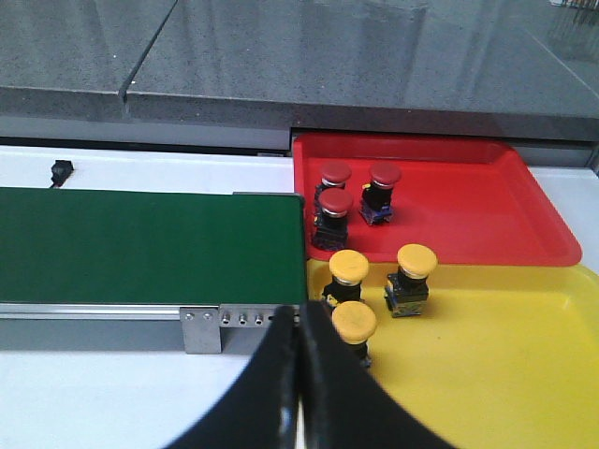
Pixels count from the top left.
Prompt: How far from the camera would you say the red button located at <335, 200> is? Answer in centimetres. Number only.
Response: 49.5

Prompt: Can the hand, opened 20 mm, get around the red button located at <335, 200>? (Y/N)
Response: N

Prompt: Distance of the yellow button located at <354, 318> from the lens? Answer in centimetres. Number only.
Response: 38.4

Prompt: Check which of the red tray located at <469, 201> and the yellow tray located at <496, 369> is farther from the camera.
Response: red tray

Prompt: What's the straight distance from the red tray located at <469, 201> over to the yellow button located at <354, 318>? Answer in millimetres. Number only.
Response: 321

